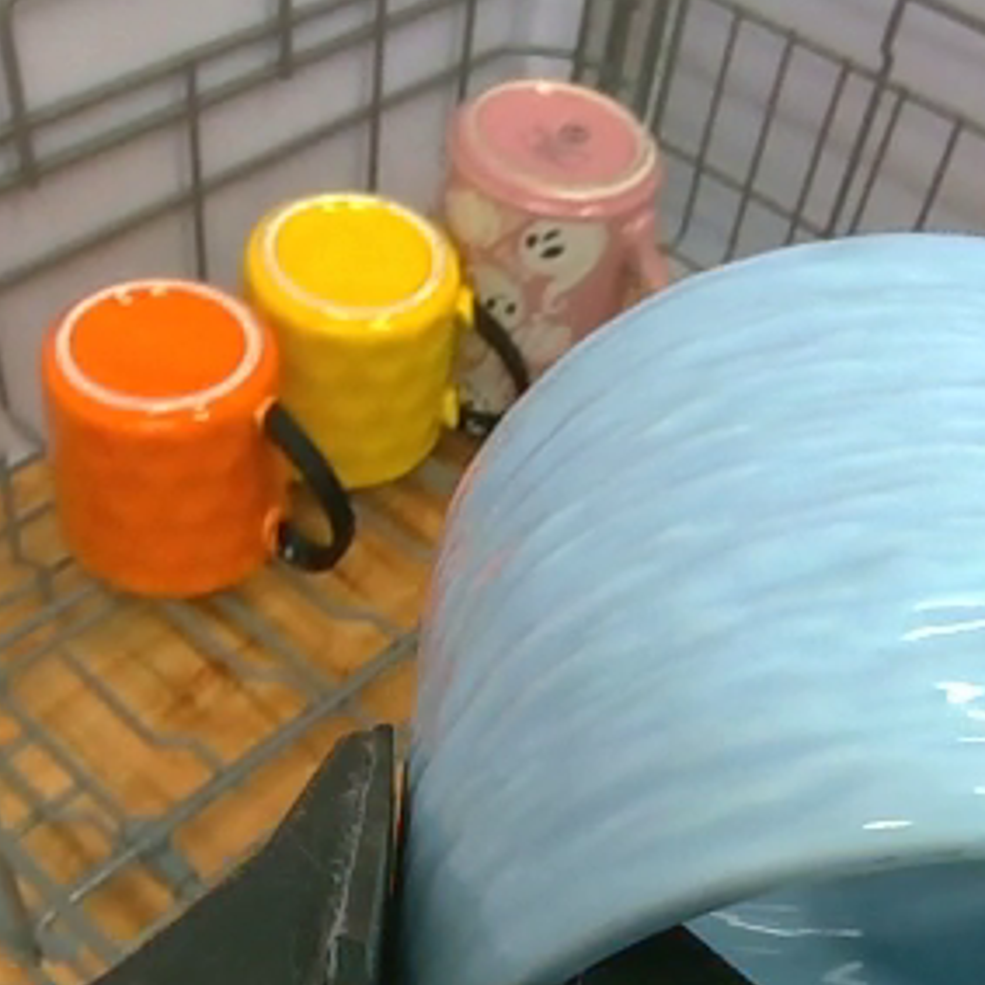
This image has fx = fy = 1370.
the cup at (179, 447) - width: 8.6 cm
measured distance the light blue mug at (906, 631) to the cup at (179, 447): 39.1 cm
